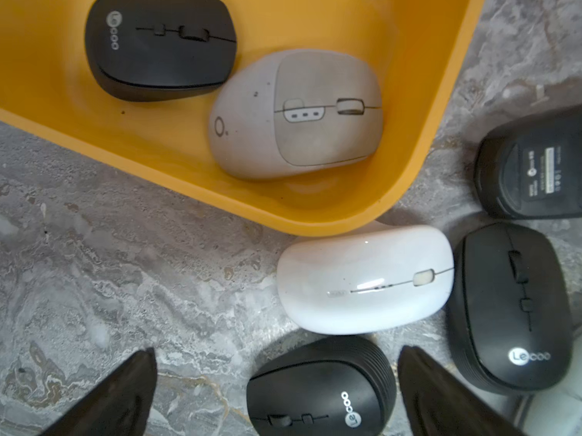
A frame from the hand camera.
vertical distance from gripper axis to the shallow mustard-yellow plastic storage box at 10,21 (end-effector frame)? No need to be exact. Answer: Up 112 mm.
Still short of the white mouse at 372,281 after the jaws advance 70 mm straight ahead? Return a boolean. Answer: False
In order to align with the shallow mustard-yellow plastic storage box at 10,21, should the arm translate left or right? Answer: Left.
Forward gap along the approach axis between gripper tips and the black mouse at 510,327? No need to be exact. Answer: Approximately 40 mm.
Is the white mouse at 372,281 on the gripper's line, within 30 mm? Return a boolean. Answer: False
Given the gripper's current pointing direction, how far ahead of the fingertips is the shallow mustard-yellow plastic storage box at 10,21? No need to be exact. Answer: Approximately 114 mm.
